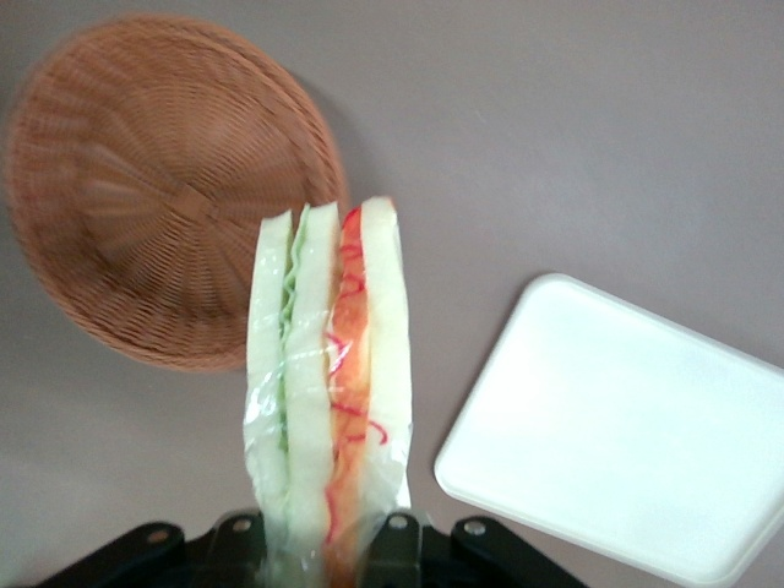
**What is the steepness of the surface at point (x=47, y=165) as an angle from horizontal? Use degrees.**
58

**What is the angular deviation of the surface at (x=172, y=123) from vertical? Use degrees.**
88

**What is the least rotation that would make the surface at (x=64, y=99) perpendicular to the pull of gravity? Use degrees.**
58

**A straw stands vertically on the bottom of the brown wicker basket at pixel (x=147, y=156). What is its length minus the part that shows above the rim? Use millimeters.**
45

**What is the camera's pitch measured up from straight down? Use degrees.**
15

